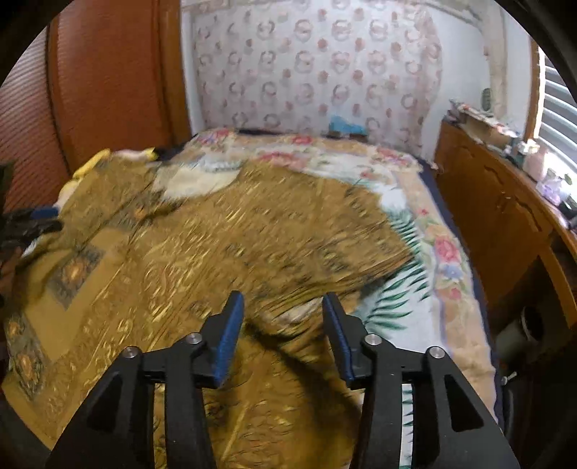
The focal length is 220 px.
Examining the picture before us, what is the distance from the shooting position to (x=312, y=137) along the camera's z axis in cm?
126.9

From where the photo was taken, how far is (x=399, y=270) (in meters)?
0.20

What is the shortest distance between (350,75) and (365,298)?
6.449ft

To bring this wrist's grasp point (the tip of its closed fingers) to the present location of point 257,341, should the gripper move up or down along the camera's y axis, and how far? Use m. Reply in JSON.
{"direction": "down", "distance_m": 0.038}

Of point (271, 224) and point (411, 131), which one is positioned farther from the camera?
point (411, 131)

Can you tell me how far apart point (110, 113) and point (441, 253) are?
149.5 centimetres

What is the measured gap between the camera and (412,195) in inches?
32.33

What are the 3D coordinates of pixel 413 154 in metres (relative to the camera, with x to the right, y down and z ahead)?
(1.212, -0.782, 1.683)

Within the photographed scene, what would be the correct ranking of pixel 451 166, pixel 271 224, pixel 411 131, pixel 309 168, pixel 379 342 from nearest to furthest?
pixel 379 342, pixel 271 224, pixel 309 168, pixel 451 166, pixel 411 131

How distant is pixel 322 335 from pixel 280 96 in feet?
6.75

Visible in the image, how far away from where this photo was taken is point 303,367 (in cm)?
13.5

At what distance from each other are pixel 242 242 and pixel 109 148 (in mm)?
1065

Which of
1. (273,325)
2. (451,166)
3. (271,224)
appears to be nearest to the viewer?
(273,325)

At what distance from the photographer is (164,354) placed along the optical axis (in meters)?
0.07

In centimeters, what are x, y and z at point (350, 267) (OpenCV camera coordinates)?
(6.1, 2.5, 19.4)

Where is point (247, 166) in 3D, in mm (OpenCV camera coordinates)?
(-55, -117, 340)

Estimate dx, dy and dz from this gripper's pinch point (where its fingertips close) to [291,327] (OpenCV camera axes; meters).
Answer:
(0.006, 0.028, 0.025)

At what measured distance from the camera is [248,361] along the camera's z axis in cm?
14.0

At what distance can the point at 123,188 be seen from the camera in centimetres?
32.5

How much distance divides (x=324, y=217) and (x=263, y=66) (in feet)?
6.50

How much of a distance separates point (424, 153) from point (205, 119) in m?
2.20

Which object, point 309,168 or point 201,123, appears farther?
point 201,123

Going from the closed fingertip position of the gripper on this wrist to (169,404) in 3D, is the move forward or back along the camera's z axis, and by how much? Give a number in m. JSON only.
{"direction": "back", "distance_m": 0.086}

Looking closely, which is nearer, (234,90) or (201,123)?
(234,90)

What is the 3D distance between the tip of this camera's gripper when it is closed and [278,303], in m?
0.05

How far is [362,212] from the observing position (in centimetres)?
25.4

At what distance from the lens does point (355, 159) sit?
3.527 feet
